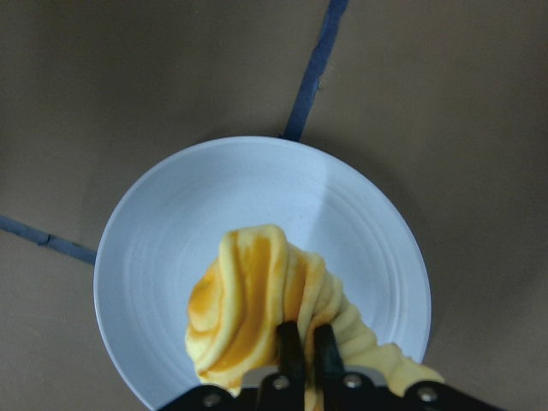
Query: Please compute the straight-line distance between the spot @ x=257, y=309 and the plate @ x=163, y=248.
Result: about 12.7 centimeters
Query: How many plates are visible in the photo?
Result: There is one plate visible.
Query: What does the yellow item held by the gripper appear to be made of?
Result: It appears to be made of soft, folded fabric.
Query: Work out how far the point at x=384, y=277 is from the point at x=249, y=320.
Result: about 11.5 centimeters
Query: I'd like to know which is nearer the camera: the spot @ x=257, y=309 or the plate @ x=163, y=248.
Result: the spot @ x=257, y=309
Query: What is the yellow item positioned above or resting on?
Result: A round, pale plate.
